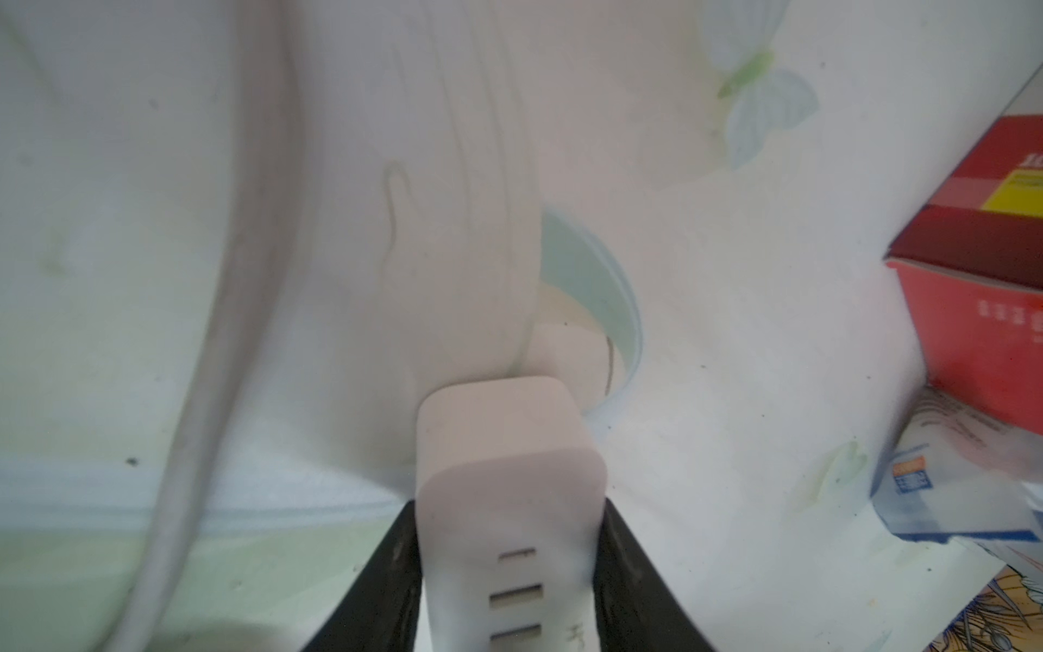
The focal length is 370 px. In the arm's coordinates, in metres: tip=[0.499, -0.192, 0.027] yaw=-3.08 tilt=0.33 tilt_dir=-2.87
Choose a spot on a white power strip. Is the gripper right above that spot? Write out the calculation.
White power strip: pixel (509, 441)
Where the gripper would land: (510, 522)
Offset right in the picture ~ -0.004 m
Offset up in the picture ~ 0.033 m
Picture right, in the arm's axes = (cos(yaw), sin(yaw)) = (cos(-3.08), sin(-3.08)) = (-0.998, -0.062)
Picture up, in the arm's axes = (-sin(yaw), cos(yaw)) = (0.062, -0.998)
Move = offset right * picture right + offset up * picture up = -0.004 * (-0.998, -0.062) + 0.033 * (0.062, -0.998) = (0.006, -0.033) m
Goal = tip + move = (0.499, -0.192) + (0.006, -0.033) = (0.505, -0.225) m
Length of the move = sqrt(0.006**2 + (-0.033)**2) = 0.034 m
Lined up (within 0.02 m)? 0.034 >= 0.02, so no
